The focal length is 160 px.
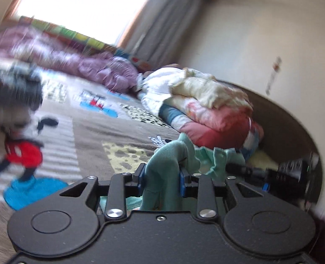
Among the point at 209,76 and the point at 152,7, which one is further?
the point at 152,7

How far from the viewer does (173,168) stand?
13.0cm

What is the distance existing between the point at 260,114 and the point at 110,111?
109.0cm

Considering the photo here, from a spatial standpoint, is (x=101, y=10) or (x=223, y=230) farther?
(x=101, y=10)

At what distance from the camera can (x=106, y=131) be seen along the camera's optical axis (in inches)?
19.06

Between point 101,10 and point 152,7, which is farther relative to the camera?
point 152,7

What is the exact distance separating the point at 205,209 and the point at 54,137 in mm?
357

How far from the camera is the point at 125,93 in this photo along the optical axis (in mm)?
1415

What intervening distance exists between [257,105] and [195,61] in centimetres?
102.0

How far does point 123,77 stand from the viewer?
55.41 inches

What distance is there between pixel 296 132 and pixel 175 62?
171.2cm

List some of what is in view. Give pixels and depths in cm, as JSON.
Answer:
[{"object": "teal green garment", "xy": [166, 161], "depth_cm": 13.1}]

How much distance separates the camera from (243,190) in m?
0.083

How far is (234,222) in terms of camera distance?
5.0 cm

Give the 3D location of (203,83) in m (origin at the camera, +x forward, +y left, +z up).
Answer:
(0.916, -0.252, 0.298)

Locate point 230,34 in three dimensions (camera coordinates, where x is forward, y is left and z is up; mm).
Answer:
(1467, -813, 1150)

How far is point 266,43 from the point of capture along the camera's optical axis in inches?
45.68

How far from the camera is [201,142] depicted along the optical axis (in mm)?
813
